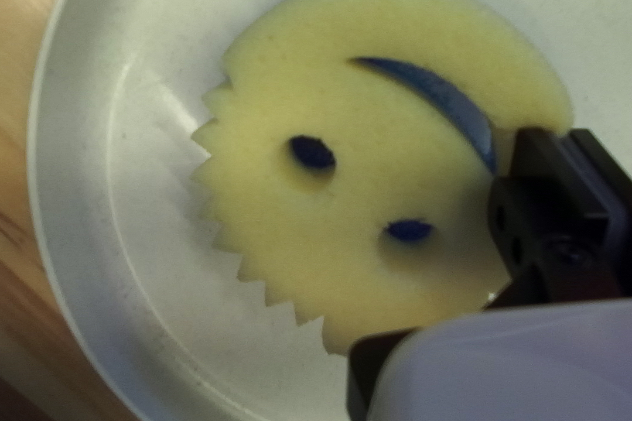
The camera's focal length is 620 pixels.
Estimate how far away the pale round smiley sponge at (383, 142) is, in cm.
16.8
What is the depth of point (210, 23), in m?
0.19
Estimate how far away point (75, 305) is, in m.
0.20
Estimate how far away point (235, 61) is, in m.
0.15
